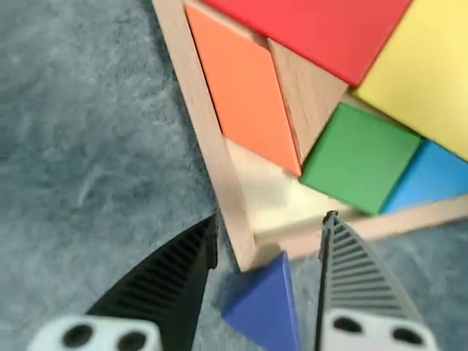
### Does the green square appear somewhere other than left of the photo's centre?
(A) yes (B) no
A

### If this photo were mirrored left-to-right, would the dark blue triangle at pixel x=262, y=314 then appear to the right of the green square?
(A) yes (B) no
A

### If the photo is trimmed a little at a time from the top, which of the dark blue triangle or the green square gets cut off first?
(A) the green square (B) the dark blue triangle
A

